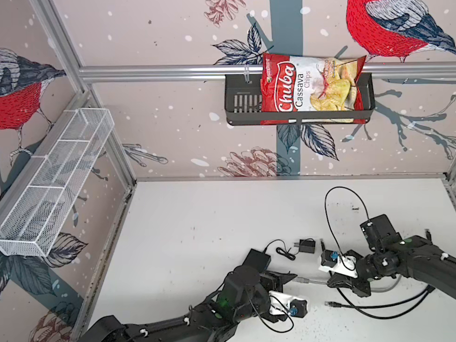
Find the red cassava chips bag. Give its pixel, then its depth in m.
(291, 83), 0.909 m
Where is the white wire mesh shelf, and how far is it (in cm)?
(29, 226), 71.6 cm
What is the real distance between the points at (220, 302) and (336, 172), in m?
0.761
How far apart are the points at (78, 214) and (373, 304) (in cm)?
87.1
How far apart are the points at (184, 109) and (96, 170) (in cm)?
34.5
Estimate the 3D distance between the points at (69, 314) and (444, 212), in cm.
120.4
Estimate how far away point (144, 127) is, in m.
1.142
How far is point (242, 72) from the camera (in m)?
0.940
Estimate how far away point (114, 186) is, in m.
1.208
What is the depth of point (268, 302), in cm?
74.9
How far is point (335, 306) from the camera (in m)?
0.921
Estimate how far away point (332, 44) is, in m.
0.942
